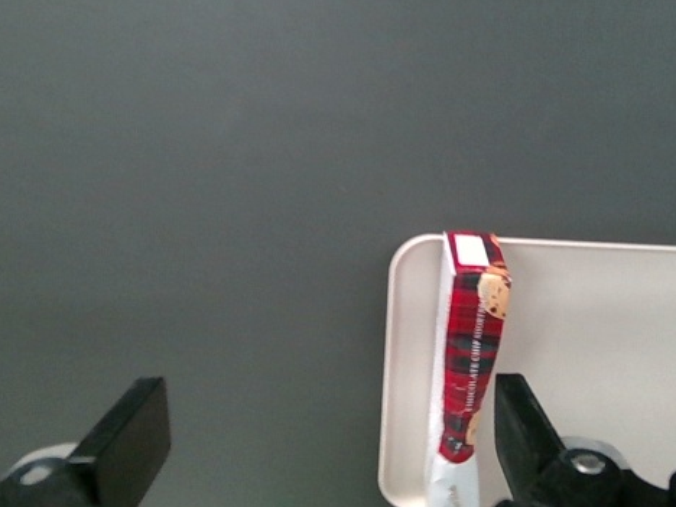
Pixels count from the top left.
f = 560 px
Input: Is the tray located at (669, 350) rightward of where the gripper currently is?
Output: yep
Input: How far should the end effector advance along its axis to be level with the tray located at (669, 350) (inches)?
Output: 11.6 in
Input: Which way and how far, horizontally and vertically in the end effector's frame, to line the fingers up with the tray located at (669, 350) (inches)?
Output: 10.7 in to the right; 5.1 in down
